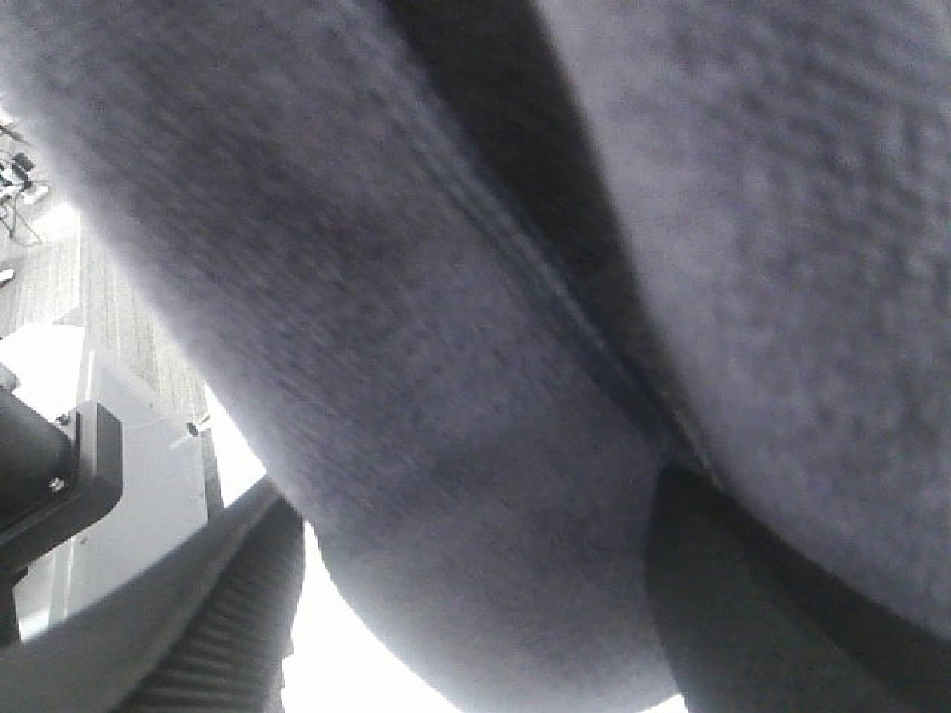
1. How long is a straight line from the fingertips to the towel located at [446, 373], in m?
~0.030m
